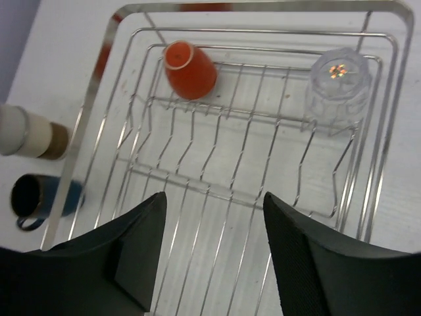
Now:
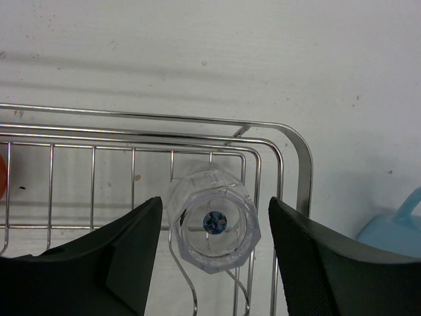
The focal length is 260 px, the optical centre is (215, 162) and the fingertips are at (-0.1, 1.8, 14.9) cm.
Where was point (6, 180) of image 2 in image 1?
[213, 85]
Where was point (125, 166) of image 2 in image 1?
[280, 88]
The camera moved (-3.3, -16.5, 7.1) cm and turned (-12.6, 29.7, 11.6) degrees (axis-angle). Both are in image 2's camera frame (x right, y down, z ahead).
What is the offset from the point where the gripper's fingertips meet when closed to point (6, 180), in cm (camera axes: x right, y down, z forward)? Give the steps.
In image 1: (213, 85)
Lens distortion: small
Corrected for the turn = (213, 85) rotated by (12.6, -29.7, -11.6) degrees = (26, 14)
Disparity in y = 14 - 180 = -166 px
Pixels from centre = 14 - 162 = -148 px
Depth = (focal length * move down - pixels from centre * move ahead) / disparity = (260 * (-16.5) - (-148) * 7.1) / (-166) = (-4290 - (-1050.8)) / (-166) = -3239.2 / (-166) = 19.5 cm
Right of the camera ~ -15.9 cm
Down from the camera ~ 1.4 cm
From the fingertips = (right, down, depth) - fingertips = (-15.9, 1.4, 19.5) - (-0.1, 1.8, 14.9) = (-15.8, -0.4, 4.6) cm
Between the fingers? no
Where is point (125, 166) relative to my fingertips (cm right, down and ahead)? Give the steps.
In image 1: (280, 88)
Lens distortion: small
Corrected for the turn = (280, 88) rotated by (12.6, -29.7, -11.6) degrees = (117, 19)
Disparity in y = 19 - 166 = -147 px
Pixels from centre = 19 - 162 = -143 px
Depth = (focal length * move down - pixels from centre * move ahead) / disparity = (260 * (-16.5) - (-143) * 7.1) / (-147) = (-4290 - (-1015.3)) / (-147) = -3274.7 / (-147) = 22.3 cm
Right of the camera = (x - centre x) * depth / focal length = (125 - 215) * 22.3 / 260 = -7.7 cm
Down from the camera = (y - centre y) * depth / focal length = (166 - 162) * 22.3 / 260 = 0.3 cm
From the fingertips = (right, down, depth) - fingertips = (-7.7, 0.3, 22.3) - (-0.1, 1.8, 14.9) = (-7.6, -1.5, 7.4) cm
Between the fingers? no
